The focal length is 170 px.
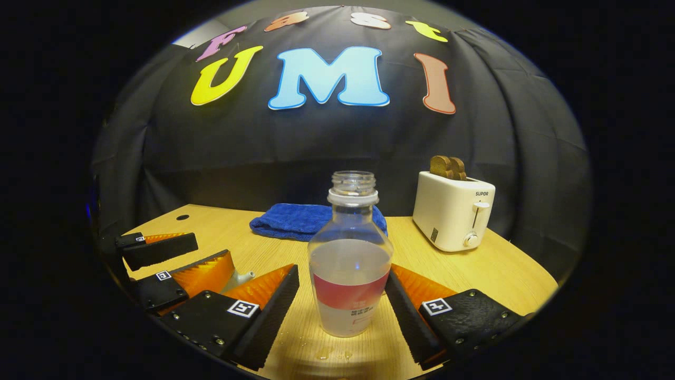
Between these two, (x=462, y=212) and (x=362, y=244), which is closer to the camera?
(x=362, y=244)

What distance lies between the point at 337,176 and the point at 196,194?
710 millimetres

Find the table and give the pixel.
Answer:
[474, 274]

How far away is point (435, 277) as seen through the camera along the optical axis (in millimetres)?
208

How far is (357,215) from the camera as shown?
0.089m

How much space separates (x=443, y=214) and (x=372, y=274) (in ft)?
0.854

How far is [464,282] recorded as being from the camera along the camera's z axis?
178 mm

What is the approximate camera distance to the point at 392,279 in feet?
0.353

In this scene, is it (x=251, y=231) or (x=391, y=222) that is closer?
(x=251, y=231)

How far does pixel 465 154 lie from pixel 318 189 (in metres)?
0.509

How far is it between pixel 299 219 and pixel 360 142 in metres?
0.276

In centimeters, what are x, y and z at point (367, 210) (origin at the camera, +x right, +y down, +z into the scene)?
(1.6, 1.0, 9.1)

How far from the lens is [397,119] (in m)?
0.414

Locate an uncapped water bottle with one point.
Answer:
(350, 263)

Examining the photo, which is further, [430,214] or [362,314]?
[430,214]

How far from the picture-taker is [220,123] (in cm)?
40.2

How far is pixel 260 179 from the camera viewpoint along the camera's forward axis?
1.519ft

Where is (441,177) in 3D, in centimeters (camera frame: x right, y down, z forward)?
(21.6, -4.0, 30.2)

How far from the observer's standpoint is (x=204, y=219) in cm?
39.9
